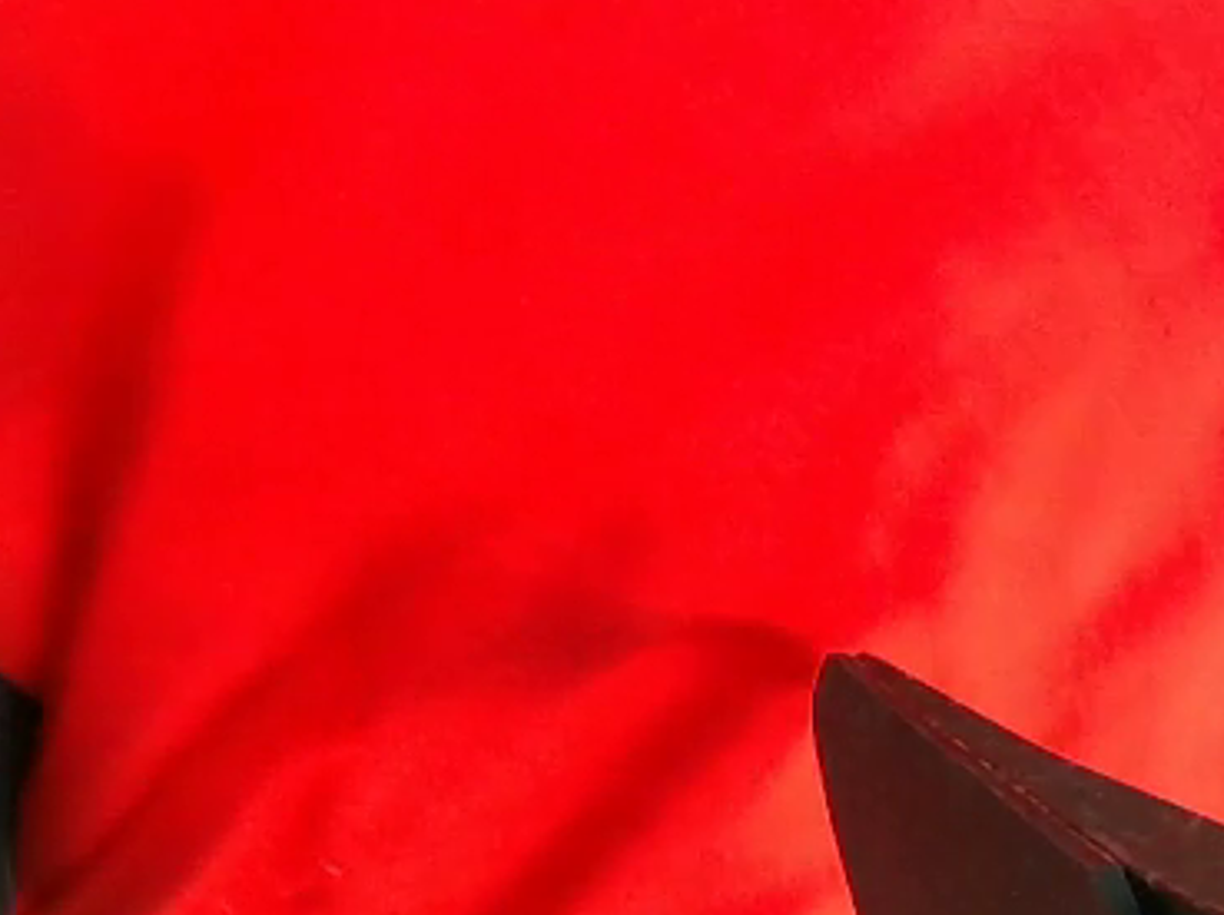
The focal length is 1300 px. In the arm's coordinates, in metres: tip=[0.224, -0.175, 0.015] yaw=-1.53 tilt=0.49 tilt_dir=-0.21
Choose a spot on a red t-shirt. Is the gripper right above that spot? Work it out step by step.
Red t-shirt: at (383, 263)
Spot straight below the gripper: (426, 680)
Gap right in the image ~ -0.003 m
Gap up in the image ~ 0.047 m
Image right, in the arm's axes = (cos(yaw), sin(yaw)) = (cos(-1.53), sin(-1.53)) = (0.041, -0.999)
Image up, in the arm's axes = (-sin(yaw), cos(yaw)) = (0.999, 0.041)
Move = gap right * image right + gap up * image up = -0.003 * (0.041, -0.999) + 0.047 * (0.999, 0.041) = (0.047, 0.005) m
Target = tip + move = (0.224, -0.175) + (0.047, 0.005) = (0.271, -0.170) m
Length of the move = sqrt(0.047**2 + 0.005**2) = 0.047 m
Lined up (within 0.02 m)? 0.047 >= 0.02, so no
